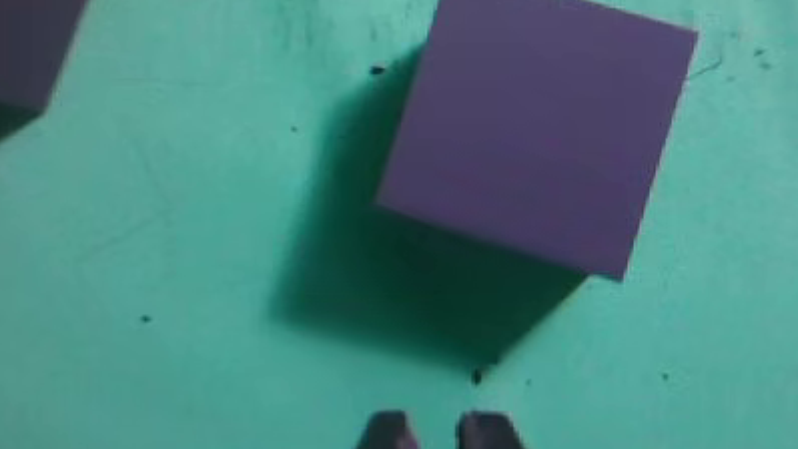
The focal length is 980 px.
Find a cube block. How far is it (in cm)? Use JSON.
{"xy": [540, 119], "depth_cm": 21.1}
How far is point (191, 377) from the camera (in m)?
0.26
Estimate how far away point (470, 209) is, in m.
0.21
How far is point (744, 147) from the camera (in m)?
0.26
